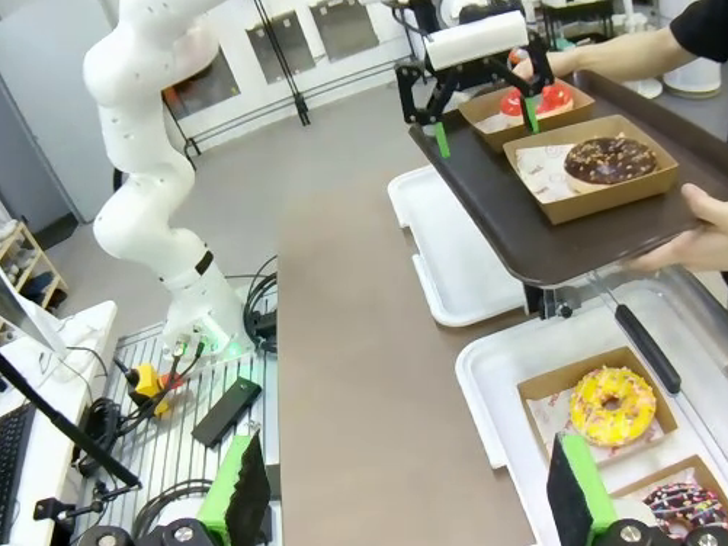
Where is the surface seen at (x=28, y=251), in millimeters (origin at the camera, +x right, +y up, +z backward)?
(-2152, 156, -2891)

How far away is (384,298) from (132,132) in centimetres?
50.0

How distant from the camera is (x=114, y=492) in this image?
0.767 m

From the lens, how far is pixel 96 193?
4.313 metres

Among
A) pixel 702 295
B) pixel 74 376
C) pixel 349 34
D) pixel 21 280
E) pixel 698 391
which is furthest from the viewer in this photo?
pixel 349 34

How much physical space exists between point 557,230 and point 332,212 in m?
0.684

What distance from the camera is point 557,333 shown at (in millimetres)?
621

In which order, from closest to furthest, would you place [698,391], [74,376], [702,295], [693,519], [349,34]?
[693,519] → [698,391] → [702,295] → [74,376] → [349,34]

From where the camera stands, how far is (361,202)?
1.071 meters

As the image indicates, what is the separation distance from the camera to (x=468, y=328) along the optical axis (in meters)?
0.705

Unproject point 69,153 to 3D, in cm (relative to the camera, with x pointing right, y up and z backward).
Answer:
(-258.0, 106.8, -402.2)

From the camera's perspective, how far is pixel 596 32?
310.6 centimetres

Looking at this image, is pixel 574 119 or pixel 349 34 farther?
pixel 349 34

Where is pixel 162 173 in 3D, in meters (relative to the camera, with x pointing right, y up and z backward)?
(-0.366, 0.182, -0.894)

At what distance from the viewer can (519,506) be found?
490mm

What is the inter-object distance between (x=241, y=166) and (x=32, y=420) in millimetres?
3004

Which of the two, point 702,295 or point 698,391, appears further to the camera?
point 702,295

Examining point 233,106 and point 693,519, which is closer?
point 693,519

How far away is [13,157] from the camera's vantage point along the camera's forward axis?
377.5cm

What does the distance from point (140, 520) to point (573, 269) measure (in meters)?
0.773

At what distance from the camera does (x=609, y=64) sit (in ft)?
2.122

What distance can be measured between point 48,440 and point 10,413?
195 mm

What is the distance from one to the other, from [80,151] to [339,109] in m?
2.277
